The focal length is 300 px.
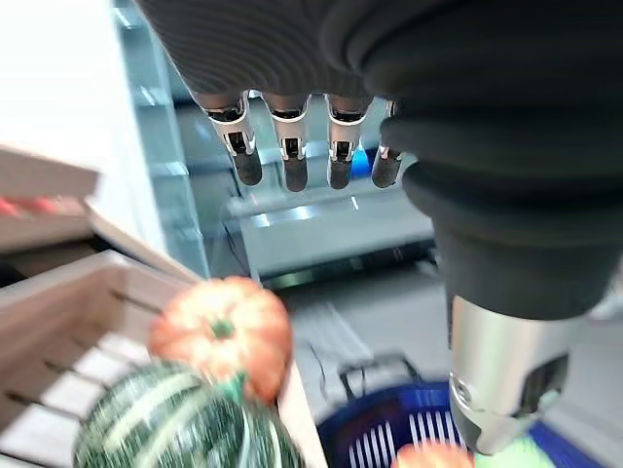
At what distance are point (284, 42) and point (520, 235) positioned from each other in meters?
0.064

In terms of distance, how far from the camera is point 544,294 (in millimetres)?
68

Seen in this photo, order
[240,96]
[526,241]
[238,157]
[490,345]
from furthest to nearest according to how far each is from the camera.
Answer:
[238,157] → [240,96] → [490,345] → [526,241]

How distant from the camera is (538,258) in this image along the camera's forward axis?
0.064m

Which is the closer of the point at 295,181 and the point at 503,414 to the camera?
the point at 503,414

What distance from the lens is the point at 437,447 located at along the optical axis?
48.9 centimetres

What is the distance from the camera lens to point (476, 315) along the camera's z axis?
8.1 centimetres

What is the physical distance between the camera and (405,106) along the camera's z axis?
0.064 meters

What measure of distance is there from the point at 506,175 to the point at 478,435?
0.088 m

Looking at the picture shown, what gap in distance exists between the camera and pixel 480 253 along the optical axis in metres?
0.070

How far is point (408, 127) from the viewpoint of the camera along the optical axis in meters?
0.066

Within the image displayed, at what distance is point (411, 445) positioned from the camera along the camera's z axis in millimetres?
548

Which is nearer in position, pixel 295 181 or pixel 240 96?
pixel 240 96

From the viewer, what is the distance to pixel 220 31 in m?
0.067

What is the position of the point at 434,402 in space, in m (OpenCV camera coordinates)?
(0.207, 0.270, 0.560)

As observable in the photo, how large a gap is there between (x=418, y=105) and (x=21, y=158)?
1.404 ft

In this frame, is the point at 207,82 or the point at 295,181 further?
the point at 295,181

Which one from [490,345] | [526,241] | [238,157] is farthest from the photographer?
[238,157]

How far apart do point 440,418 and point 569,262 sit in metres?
0.596

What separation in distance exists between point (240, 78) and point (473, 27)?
0.192ft

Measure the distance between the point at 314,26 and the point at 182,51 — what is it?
0.036m

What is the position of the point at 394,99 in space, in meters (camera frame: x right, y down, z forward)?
(0.016, -0.032, 0.065)

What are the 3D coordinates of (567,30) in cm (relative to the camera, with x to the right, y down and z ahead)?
(3.5, -3.1, 4.3)
